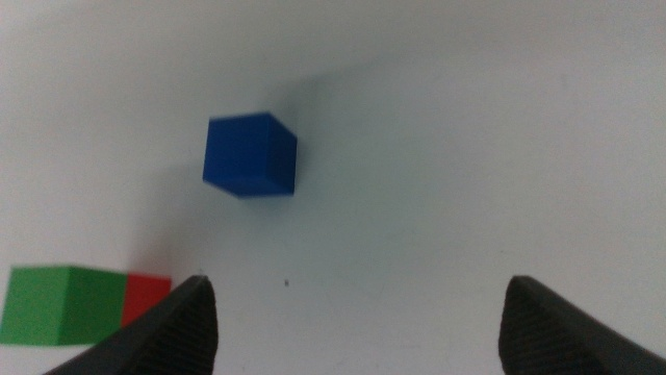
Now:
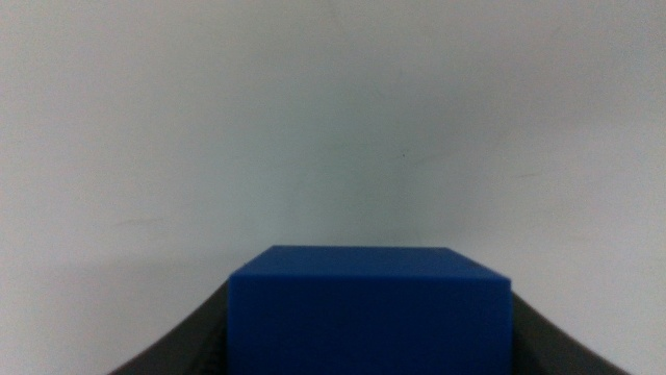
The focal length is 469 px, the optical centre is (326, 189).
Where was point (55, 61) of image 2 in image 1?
[173, 83]
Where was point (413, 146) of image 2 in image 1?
[312, 95]
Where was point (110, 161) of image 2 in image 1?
[191, 120]
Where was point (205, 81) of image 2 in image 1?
[227, 81]
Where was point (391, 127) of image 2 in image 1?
[303, 88]
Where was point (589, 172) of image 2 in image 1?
[396, 95]
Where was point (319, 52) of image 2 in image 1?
[273, 61]
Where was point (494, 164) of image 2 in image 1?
[349, 98]
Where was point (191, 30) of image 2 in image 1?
[223, 61]
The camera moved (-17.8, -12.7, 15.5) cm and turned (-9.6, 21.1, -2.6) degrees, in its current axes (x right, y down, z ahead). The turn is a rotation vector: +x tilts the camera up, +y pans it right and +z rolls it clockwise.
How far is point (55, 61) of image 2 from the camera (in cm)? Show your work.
Match in image 1: (173, 83)
Lens distortion: small
Without the rotation = (173, 83) rotated by (9.6, -21.1, 2.6) degrees = (-67, -55)
Disparity in x = -67 - 55 = -122 px
Pixels from centre = -67 - 326 = -393 px
Depth = (focal length * move right - pixels from centre * move ahead) / disparity = (469 * (-17.8) - (-393) * 15.5) / (-122) = (-8348.2 - (-6091.5)) / (-122) = -2256.7 / (-122) = 18.5 cm
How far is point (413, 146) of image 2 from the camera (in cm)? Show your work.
Match in image 1: (312, 95)
Lens distortion: small
Without the rotation = (312, 95) rotated by (9.6, -21.1, 2.6) degrees = (130, -8)
Disparity in x = 130 - 413 = -283 px
Pixels from centre = 130 - 326 = -196 px
Depth = (focal length * move right - pixels from centre * move ahead) / disparity = (469 * (-17.8) - (-196) * 15.5) / (-283) = (-8348.2 - (-3038)) / (-283) = -5310.2 / (-283) = 18.8 cm
